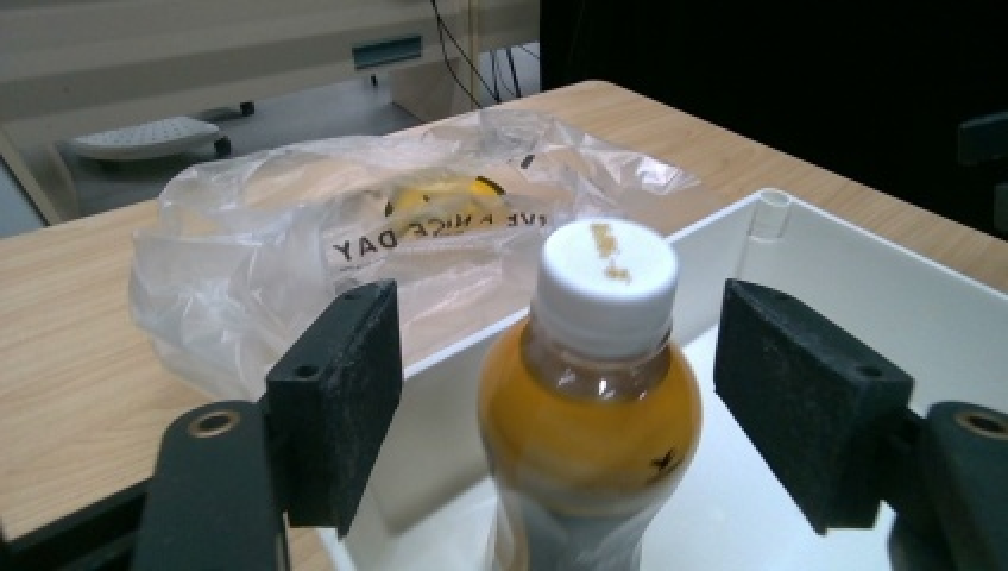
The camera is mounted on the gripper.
Operator: The white cap: how wide?
(A) 1.5 cm
(B) 2.7 cm
(C) 0.9 cm
(D) 0.5 cm
Robot: B
Operator: What's the depth to the bottle?
(A) 5.7 cm
(B) 11.4 cm
(C) 22.7 cm
Robot: B
Operator: What's the spatial distance between the bottle near (590,393) and the white cap near (602,298)?
(A) 5.4 cm
(B) 11.8 cm
(C) 25.8 cm
(D) 2.5 cm
Robot: D
